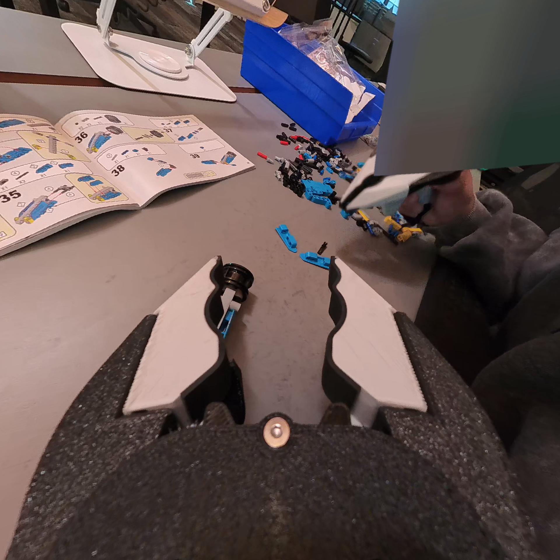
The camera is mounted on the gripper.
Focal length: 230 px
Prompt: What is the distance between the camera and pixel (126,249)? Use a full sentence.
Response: In this image, the depth of pixel (126,249) is roughly 7.8 in.

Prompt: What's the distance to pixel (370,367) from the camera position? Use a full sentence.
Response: Pixel (370,367) lies at roughly 2.8 in from the camera.

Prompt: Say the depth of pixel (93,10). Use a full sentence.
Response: From the viewpoint of this photo, pixel (93,10) is 72.4 in away.

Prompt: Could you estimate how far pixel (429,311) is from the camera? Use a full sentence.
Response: The distance from the camera to pixel (429,311) comes out to 11.7 in.

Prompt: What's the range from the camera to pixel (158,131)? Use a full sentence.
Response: Pixel (158,131) appears at a camera distance of 11.5 in.

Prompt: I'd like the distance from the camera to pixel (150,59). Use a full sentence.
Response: The camera depth at pixel (150,59) is 14.8 in.

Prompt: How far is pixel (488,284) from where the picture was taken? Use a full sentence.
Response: Along the camera's viewing axis, pixel (488,284) is 14.0 in out.

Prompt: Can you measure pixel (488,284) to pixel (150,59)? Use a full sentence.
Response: The estimated distance from pixel (150,59) to pixel (488,284) is 25.0 in.

